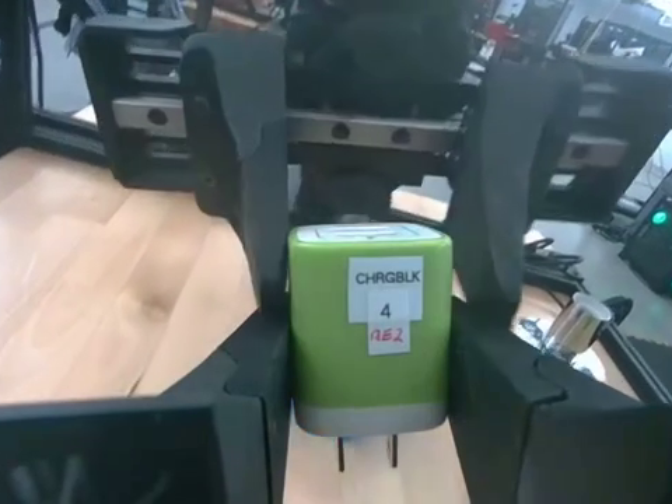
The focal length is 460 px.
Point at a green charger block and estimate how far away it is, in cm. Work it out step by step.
Location: (370, 270)
Endpoints: (293, 330), (448, 330)
Size in pixels = 448 − 293 = 155 px
Actual size ≈ 3.0 cm
Depth = focal length × actual size ÷ size in pixels = 460 × 3.0 ÷ 155 = 8.9 cm
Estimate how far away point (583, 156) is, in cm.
15.4
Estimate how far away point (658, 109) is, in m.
0.14
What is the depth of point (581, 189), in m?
0.17
